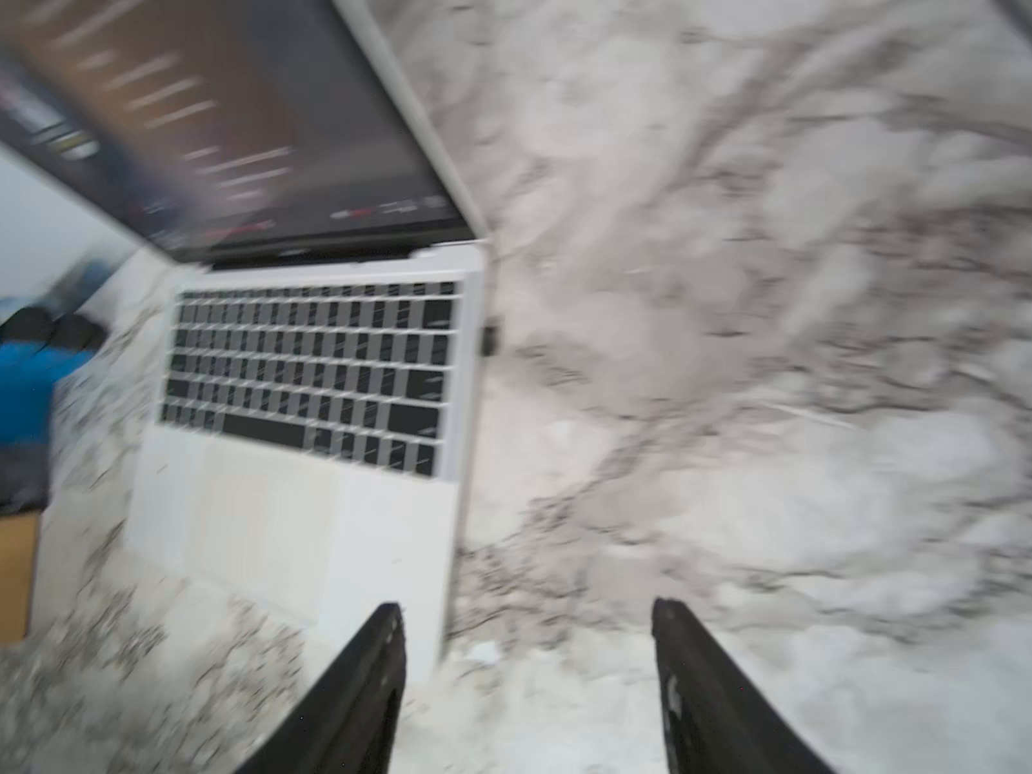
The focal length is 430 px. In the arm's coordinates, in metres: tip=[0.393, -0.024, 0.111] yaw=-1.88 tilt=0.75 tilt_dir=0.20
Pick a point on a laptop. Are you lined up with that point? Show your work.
Laptop: at (233, 122)
Spot straight below the gripper: (623, 549)
Error right in the image ~ -0.155 m
Error up in the image ~ 0.182 m
Image right, in the arm's axes = (cos(yaw), sin(yaw)) = (cos(-1.88), sin(-1.88)) = (-0.304, -0.953)
Image up, in the arm's axes = (-sin(yaw), cos(yaw)) = (0.953, -0.304)
Move = error right * image right + error up * image up = -0.155 * (-0.304, -0.953) + 0.182 * (0.953, -0.304) = (0.221, 0.092) m
Goal = tip + move = (0.393, -0.024) + (0.221, 0.092) = (0.614, 0.068) m
Length of the move = sqrt(0.221**2 + 0.092**2) = 0.239 m
Lined up (within 0.02 m)? 0.239 >= 0.02, so no
